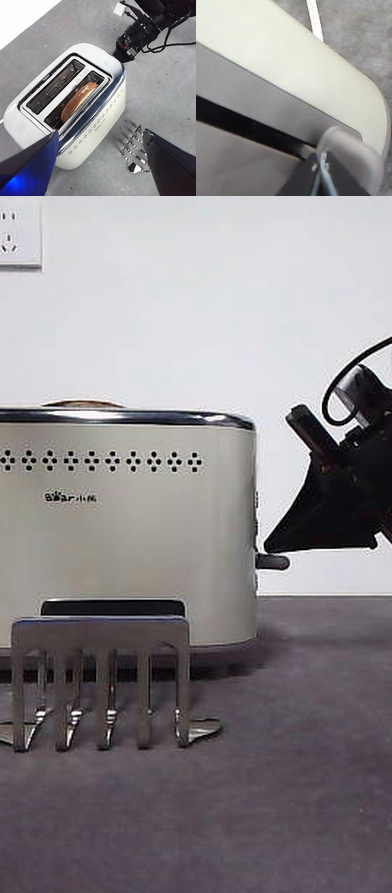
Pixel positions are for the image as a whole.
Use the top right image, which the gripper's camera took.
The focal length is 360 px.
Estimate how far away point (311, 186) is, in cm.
10.3
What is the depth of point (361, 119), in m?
0.164
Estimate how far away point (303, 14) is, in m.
0.297
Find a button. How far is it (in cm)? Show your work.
Location: (349, 153)
Edge pixels: (324, 133), (381, 178)
Apparent size = √((381 − 324)² + (178 − 133)²) = 73 px
Actual size ≈ 2.8 cm
Depth = focal length × actual size / apparent size = 360 × 2.8 / 73 = 13.8 cm
